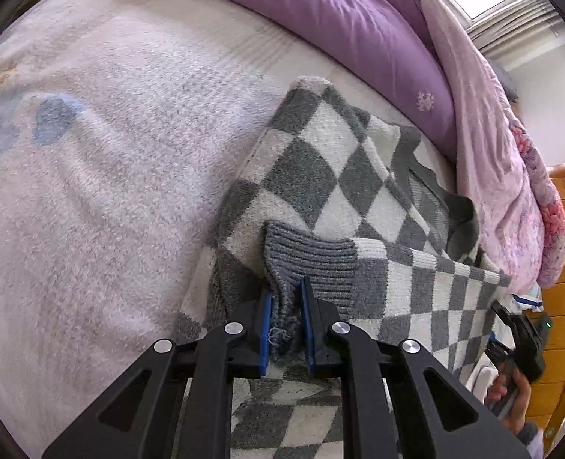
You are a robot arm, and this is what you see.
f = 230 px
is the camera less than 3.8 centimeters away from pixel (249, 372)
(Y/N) N
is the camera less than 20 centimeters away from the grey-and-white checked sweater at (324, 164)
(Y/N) Y
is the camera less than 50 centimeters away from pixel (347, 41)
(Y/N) Y
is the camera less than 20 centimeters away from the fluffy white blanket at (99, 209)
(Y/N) Y
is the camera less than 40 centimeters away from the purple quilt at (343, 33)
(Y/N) Y
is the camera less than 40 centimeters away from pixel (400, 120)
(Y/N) Y
